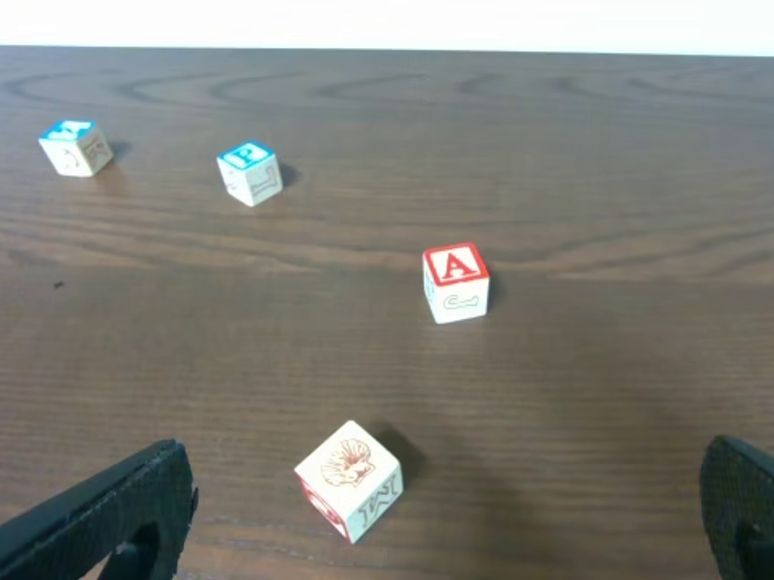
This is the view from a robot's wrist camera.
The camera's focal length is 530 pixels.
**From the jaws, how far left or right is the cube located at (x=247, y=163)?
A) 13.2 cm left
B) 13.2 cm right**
A)

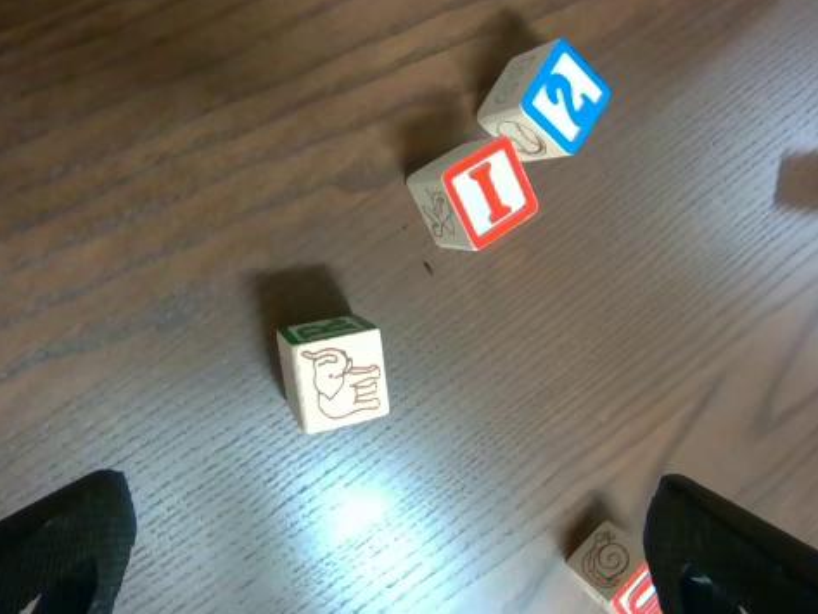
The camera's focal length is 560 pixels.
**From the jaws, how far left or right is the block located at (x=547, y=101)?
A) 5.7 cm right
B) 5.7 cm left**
A)

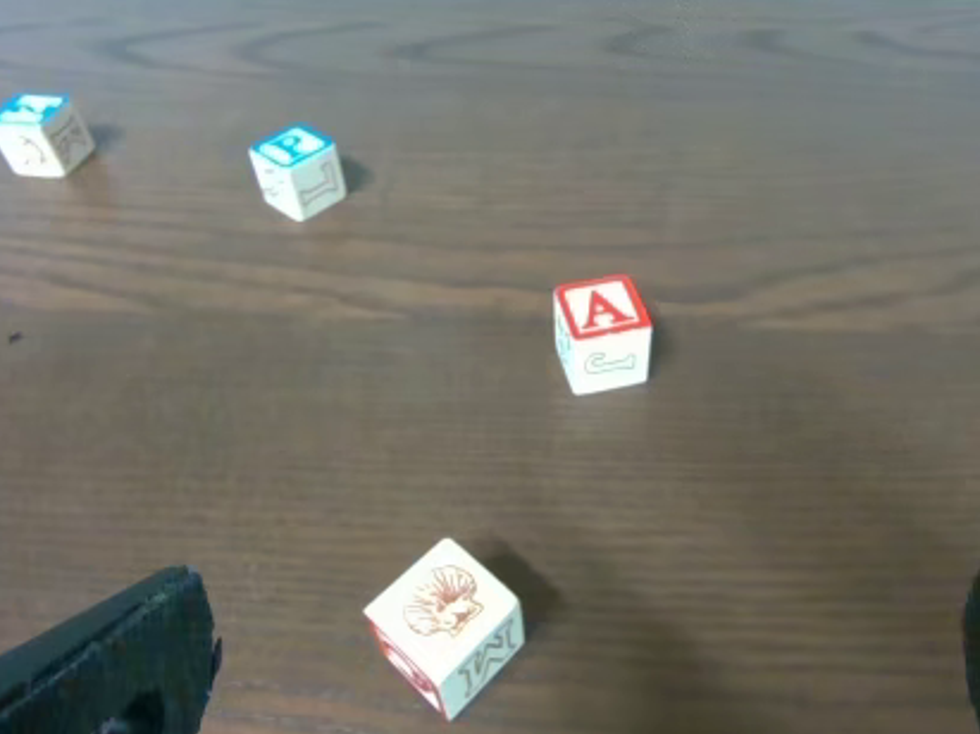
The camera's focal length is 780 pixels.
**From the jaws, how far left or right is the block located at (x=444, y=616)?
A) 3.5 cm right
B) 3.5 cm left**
B)

